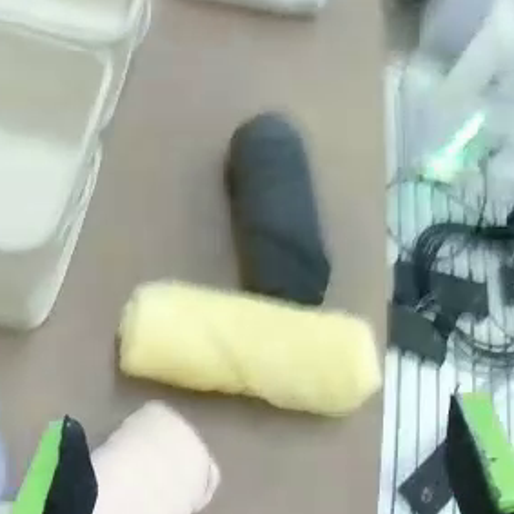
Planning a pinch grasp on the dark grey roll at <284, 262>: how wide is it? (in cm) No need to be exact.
Roughly 9 cm
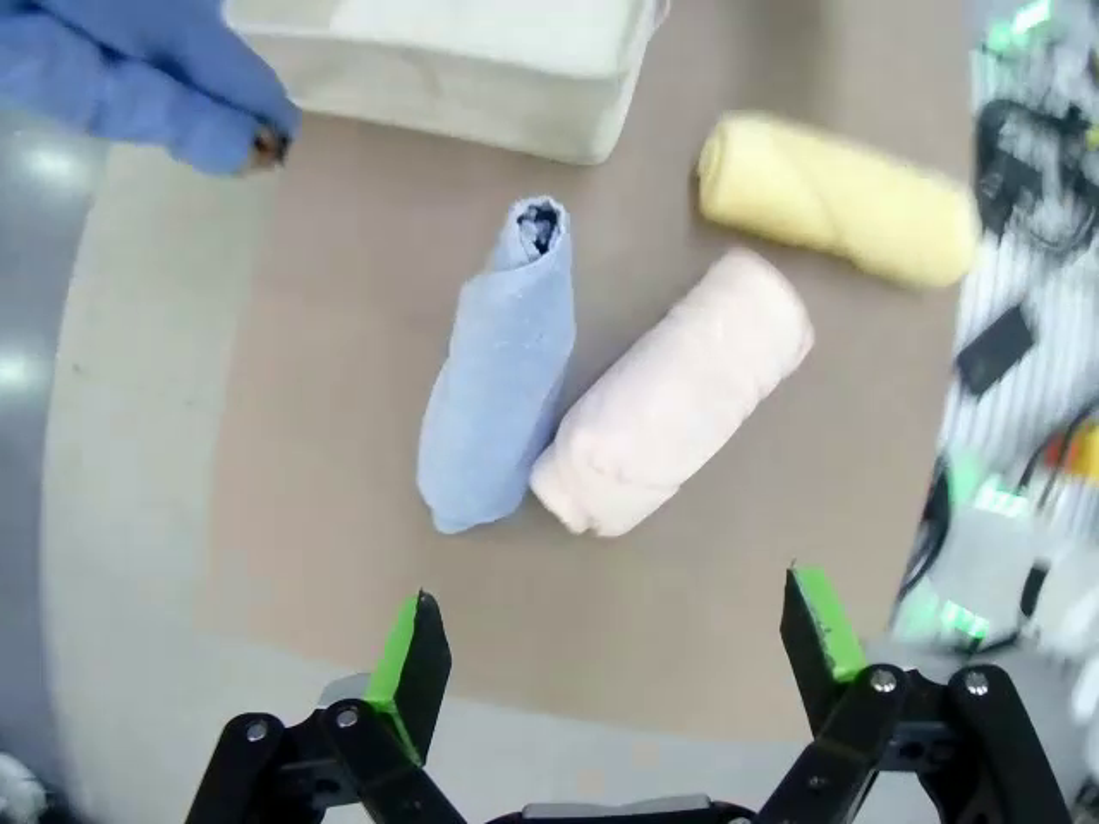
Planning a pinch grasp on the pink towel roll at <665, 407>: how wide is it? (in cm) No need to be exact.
Roughly 9 cm
